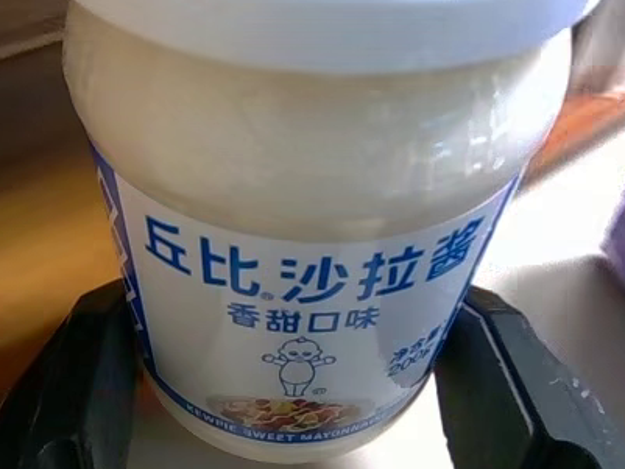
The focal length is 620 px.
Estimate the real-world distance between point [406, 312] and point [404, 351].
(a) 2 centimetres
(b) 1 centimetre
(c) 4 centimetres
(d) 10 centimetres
b
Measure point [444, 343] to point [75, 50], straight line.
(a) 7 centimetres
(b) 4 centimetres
a
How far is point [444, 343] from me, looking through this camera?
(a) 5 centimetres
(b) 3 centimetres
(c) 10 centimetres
c
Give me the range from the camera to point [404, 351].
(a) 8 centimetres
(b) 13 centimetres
a
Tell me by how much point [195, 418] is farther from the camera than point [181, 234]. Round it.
3 centimetres
